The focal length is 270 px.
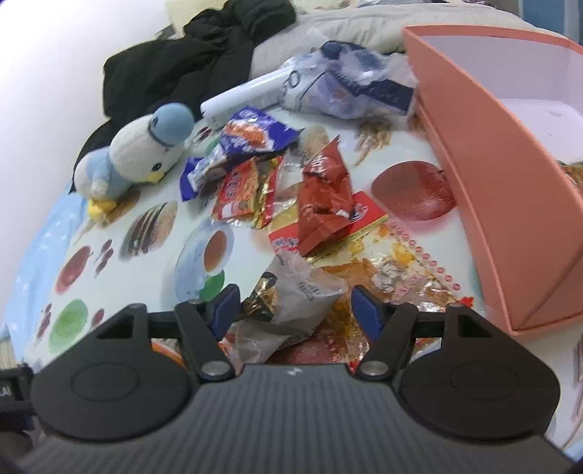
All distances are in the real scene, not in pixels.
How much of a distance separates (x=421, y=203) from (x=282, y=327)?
0.165 meters

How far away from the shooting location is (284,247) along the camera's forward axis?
0.238m

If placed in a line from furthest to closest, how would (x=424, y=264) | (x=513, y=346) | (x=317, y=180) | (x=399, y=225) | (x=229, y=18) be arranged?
(x=229, y=18)
(x=317, y=180)
(x=399, y=225)
(x=424, y=264)
(x=513, y=346)

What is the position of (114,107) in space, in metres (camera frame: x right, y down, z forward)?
(-0.449, -0.295, 0.513)

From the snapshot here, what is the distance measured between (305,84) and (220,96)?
6.67 inches

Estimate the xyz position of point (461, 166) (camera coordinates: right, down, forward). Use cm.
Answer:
(12.8, -4.6, 17.8)

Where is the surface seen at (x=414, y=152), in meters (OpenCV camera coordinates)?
(0.130, -0.082, 0.271)

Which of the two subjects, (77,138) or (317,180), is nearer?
(317,180)

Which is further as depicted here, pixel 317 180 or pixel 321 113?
pixel 321 113

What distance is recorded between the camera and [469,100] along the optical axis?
5.15 inches

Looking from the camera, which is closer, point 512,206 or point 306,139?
point 512,206

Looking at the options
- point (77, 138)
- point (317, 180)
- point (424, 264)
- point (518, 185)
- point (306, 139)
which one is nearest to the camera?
point (518, 185)

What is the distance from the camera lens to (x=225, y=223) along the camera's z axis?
0.942ft

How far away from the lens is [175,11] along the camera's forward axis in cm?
127.2

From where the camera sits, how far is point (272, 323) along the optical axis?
13.3 cm

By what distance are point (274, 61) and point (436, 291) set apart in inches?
21.46

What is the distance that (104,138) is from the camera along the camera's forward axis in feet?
1.817

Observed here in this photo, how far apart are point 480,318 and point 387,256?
0.130 metres

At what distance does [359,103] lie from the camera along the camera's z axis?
29.6 centimetres

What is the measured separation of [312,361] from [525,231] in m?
0.147

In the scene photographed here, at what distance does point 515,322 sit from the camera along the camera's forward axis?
0.099 meters

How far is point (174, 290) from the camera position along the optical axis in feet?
0.795

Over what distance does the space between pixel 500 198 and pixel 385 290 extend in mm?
100
